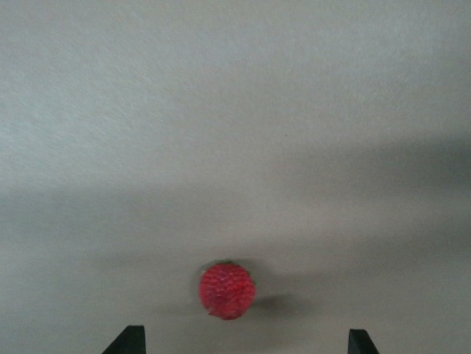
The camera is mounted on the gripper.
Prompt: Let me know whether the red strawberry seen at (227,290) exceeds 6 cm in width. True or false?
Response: False

